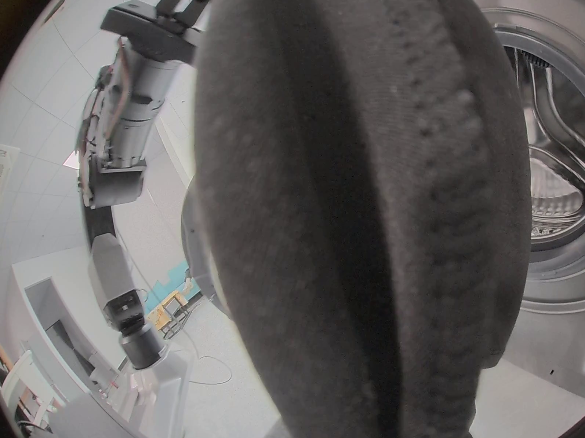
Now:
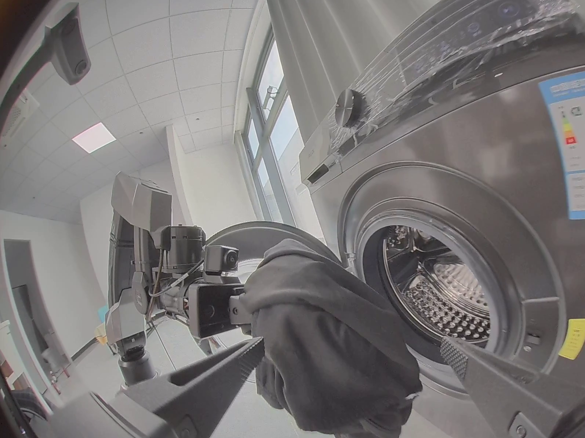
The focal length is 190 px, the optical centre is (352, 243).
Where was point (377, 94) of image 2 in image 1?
out of view
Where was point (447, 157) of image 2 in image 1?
out of view
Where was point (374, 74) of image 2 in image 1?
out of view
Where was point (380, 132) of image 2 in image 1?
out of view
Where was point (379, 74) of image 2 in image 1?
out of view
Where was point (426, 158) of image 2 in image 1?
out of view
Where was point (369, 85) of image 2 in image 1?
out of view
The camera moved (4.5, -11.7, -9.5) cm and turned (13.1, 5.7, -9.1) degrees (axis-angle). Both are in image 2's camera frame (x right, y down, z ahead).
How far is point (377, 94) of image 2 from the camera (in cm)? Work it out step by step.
Match in image 1: out of view, so can't triangulate
Estimated depth ≈ 20.2 cm
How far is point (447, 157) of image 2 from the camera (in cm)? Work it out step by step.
Match in image 1: out of view, so can't triangulate
Estimated depth ≈ 17.3 cm
